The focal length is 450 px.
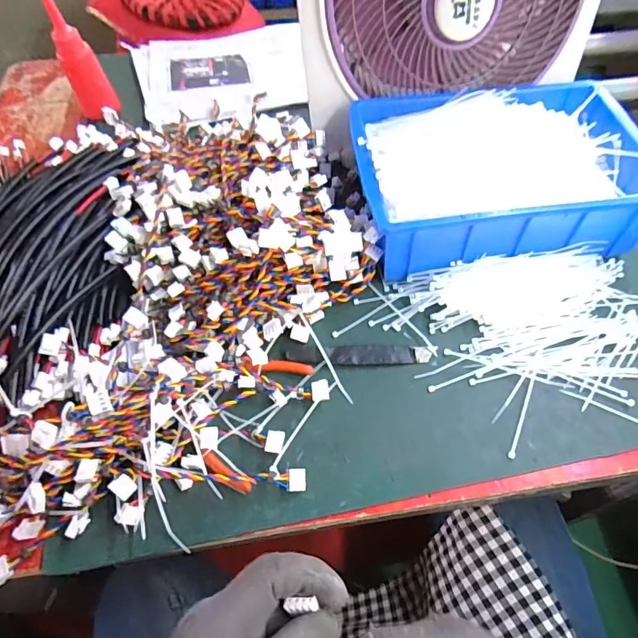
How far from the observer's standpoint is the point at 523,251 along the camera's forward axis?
0.450 metres

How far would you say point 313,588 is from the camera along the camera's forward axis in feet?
0.721

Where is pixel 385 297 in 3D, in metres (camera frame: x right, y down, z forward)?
(0.070, -0.021, 0.462)

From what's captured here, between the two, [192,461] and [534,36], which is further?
[534,36]

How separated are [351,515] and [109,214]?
0.382 m

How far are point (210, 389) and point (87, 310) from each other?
0.145m

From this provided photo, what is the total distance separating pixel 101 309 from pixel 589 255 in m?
0.486

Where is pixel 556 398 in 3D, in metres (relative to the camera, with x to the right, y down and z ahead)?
(0.218, 0.073, 0.386)

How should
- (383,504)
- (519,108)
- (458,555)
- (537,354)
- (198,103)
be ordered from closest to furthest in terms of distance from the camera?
(383,504), (537,354), (458,555), (519,108), (198,103)

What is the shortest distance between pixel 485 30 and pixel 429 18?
6.0cm

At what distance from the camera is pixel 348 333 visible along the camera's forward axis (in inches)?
17.40

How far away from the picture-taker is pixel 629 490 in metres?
0.443

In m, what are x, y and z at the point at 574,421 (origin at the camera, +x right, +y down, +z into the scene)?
(0.229, 0.091, 0.374)

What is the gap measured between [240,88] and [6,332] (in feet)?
1.571

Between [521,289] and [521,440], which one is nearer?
[521,440]

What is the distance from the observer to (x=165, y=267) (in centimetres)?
45.9

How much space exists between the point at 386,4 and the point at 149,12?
100.6 cm

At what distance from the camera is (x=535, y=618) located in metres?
0.389

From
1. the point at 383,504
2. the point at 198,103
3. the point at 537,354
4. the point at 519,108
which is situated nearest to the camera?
the point at 383,504

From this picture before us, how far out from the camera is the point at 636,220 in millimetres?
432

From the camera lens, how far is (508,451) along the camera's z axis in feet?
1.186

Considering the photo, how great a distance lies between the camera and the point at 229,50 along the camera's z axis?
75.9 cm

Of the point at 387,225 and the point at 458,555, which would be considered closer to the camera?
the point at 387,225
